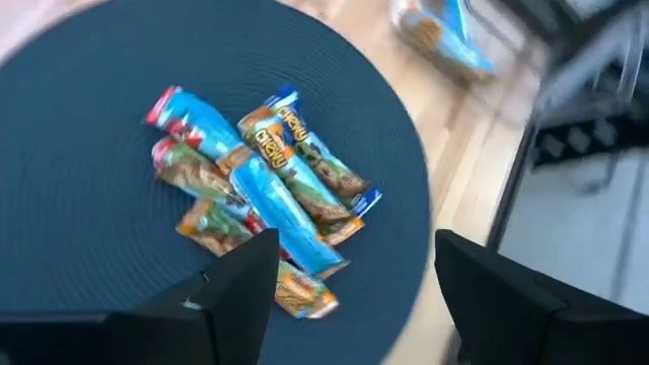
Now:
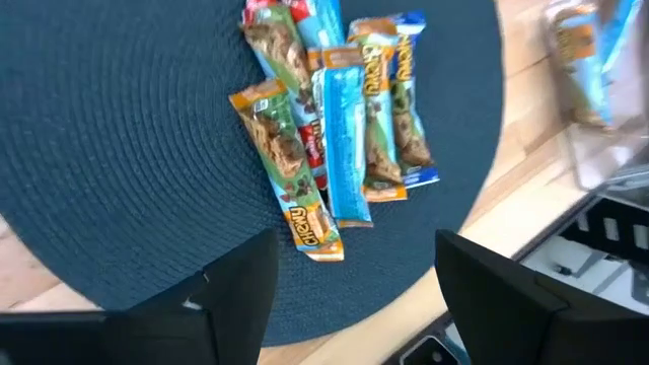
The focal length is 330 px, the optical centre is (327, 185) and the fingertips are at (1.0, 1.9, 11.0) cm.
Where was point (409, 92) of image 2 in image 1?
[313, 145]
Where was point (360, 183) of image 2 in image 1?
[314, 235]
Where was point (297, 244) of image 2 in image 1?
[293, 314]
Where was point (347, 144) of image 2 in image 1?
[282, 213]
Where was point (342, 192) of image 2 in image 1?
[303, 251]
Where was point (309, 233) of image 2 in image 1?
[297, 299]
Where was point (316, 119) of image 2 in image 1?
[250, 208]
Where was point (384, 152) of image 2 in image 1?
[321, 201]
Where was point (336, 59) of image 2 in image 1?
[236, 159]
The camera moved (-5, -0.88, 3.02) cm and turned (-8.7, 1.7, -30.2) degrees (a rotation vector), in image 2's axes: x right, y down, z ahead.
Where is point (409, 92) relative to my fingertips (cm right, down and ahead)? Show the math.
Match in image 1: (313, 145)
Lens distortion: small
With the camera's turn undone = (313, 145) rotated by (8.7, -1.7, 30.2) degrees = (339, 91)
Parallax in x = 339 - 409 = -70 px
Pixels from centre = 339 - 327 = 12 px
Depth = (focal length * move right - pixels from centre * move ahead) / parallax = (330 * (-5) - 12 * 3.02) / (-70) = (-1650 - 36.24) / (-70) = -1686.24 / (-70) = 24.1 cm
Right of the camera = (x - centre x) * depth / focal length = (409 - 327) * 24.1 / 330 = 6.0 cm
Down from the camera = (y - centre y) * depth / focal length = (92 - 185) * 24.1 / 330 = -6.8 cm
Offset = (right, down, depth) - fingertips = (6.0, -6.8, 24.1) - (1.0, 1.9, 11.0) = (5.0, -8.7, 13.1) cm
If I closed now, would that point be between the fingertips? no
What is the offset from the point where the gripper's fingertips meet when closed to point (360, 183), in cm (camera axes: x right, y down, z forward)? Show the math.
Match in image 1: (314, 235)
Lens distortion: small
With the camera's turn undone = (314, 235) rotated by (8.7, -1.7, 30.2) degrees = (294, 171)
Parallax in x = 294 - 360 = -66 px
Pixels from centre = 294 - 327 = -33 px
Depth = (focal length * move right - pixels from centre * move ahead) / parallax = (330 * (-5) - (-33) * 3.02) / (-66) = (-1650 - (-99.66)) / (-66) = -1550.34 / (-66) = 23.5 cm
Right of the camera = (x - centre x) * depth / focal length = (360 - 327) * 23.5 / 330 = 2.4 cm
Down from the camera = (y - centre y) * depth / focal length = (183 - 185) * 23.5 / 330 = -0.1 cm
Offset = (right, down, depth) - fingertips = (2.4, -0.1, 23.5) - (1.0, 1.9, 11.0) = (1.4, -2.0, 12.5) cm
If I closed now, would that point be between the fingertips? no
